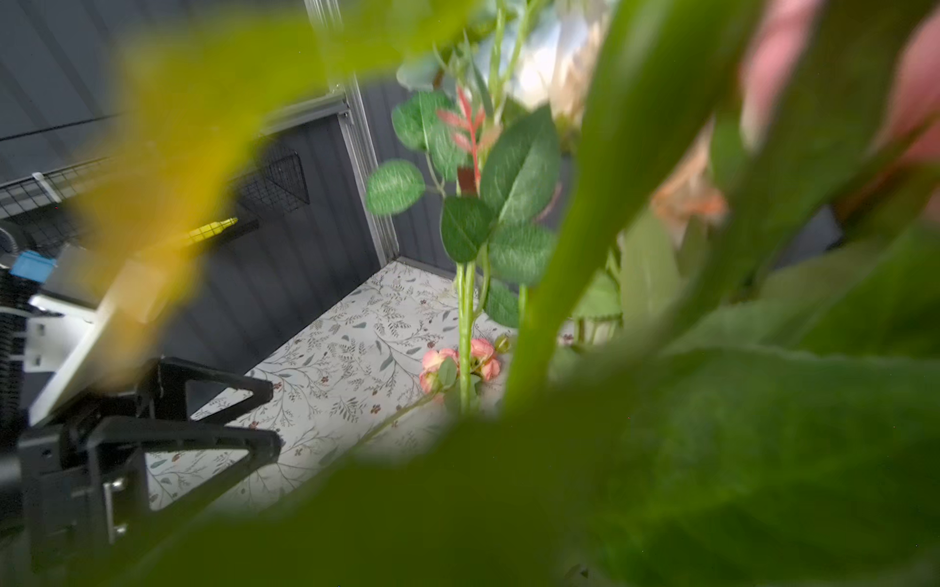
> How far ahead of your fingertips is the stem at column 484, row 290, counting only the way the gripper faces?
100 mm
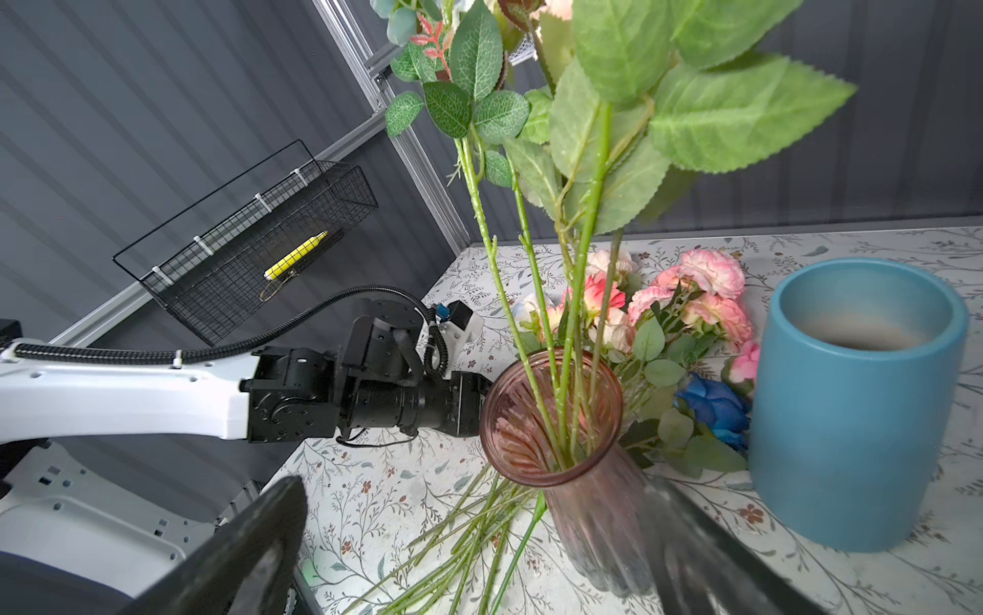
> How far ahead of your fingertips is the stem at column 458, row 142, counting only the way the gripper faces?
186 mm
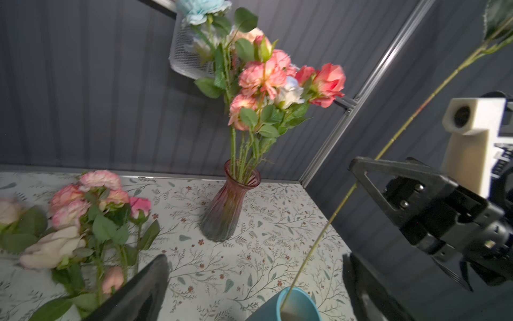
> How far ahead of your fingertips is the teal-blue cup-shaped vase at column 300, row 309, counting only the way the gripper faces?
83 mm
